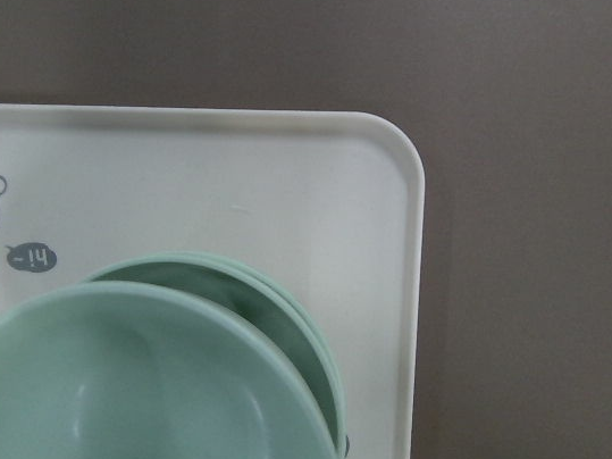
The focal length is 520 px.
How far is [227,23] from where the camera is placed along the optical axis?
263mm

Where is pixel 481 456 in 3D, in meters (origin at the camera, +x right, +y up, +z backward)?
(0.089, -0.115, -0.269)

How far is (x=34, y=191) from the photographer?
27.5cm

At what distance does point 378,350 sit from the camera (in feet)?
0.876

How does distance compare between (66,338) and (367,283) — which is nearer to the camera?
(66,338)

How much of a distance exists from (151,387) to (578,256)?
207 millimetres

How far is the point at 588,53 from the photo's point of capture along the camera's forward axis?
9.93 inches

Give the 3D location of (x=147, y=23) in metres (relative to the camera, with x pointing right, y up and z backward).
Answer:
(-0.082, 0.106, -0.266)

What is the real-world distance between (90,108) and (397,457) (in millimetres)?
239

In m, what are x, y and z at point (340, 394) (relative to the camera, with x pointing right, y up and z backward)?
(0.017, -0.083, -0.265)

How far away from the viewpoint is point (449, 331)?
0.873 ft

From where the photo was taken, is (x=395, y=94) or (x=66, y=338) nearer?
(x=66, y=338)

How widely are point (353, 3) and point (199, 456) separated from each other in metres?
0.216

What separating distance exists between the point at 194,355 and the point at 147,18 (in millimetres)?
175

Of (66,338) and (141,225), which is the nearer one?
(66,338)

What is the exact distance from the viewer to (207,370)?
0.643 feet

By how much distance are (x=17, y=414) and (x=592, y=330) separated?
0.256 m

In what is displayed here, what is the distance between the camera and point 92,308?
0.595 feet

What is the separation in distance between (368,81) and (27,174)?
7.27 inches

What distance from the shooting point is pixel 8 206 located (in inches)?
10.88

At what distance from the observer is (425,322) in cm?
26.7
